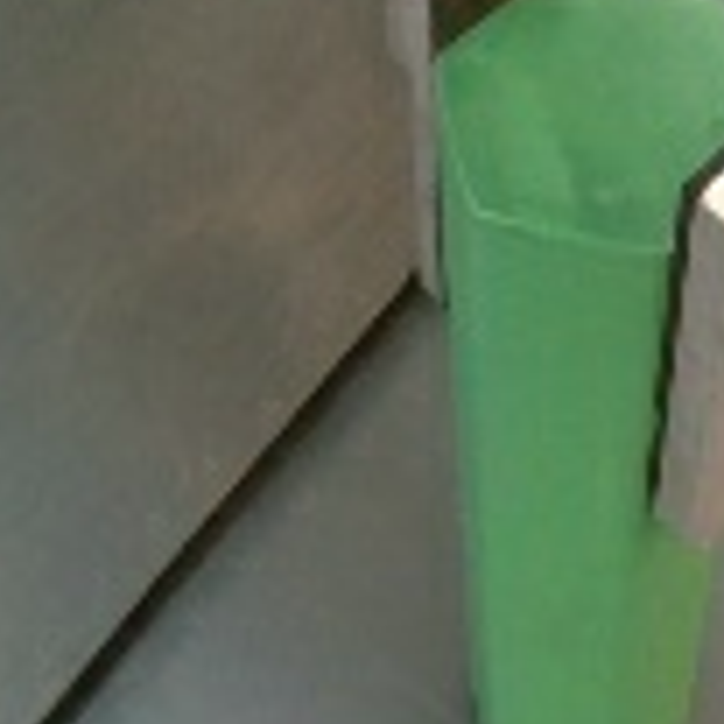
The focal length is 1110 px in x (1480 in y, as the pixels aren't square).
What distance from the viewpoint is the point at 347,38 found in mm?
260

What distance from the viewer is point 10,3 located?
0.22 m

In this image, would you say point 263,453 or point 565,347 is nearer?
point 565,347

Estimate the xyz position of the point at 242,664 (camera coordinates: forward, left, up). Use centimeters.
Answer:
(21.6, 2.3, -4.4)

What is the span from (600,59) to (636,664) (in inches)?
2.66

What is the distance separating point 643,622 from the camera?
0.16 metres

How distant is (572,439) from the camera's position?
0.455 ft

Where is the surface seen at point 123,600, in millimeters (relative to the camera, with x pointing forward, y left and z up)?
(217, 45, -35)

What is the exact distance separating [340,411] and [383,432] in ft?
0.04

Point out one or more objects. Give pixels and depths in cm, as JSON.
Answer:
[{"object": "peg", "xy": [558, 488], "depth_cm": 14.4}]

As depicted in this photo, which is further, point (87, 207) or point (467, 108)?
point (87, 207)

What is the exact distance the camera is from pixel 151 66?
0.772 ft

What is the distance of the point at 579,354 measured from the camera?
0.13 meters

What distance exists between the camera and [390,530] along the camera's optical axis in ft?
0.75

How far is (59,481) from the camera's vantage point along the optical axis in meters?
0.21

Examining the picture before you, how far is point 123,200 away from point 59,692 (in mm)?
73

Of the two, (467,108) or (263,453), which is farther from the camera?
(263,453)

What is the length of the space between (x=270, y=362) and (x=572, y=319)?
11.8cm
